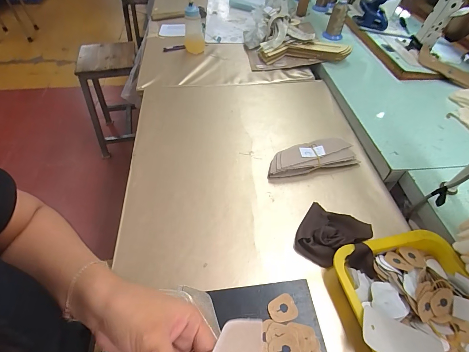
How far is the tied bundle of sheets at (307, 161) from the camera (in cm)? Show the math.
Edges: (268, 171), (356, 155)
True size ≈ 19.2 cm
Size in the image = √((356 - 268)² + (171 - 155)²) = 89 px
Focal length ≈ 260 px
Distance from the camera = focal length · true size / size in the image = 260 · 19.2 / 89 = 56.1 cm
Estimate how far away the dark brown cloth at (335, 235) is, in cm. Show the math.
Edges: (293, 243), (376, 276)
True size ≈ 15.2 cm
Size in the image = √((376 - 293)² + (276 - 243)²) = 89 px
Distance from the camera = focal length · true size / size in the image = 260 · 15.2 / 89 = 44.4 cm
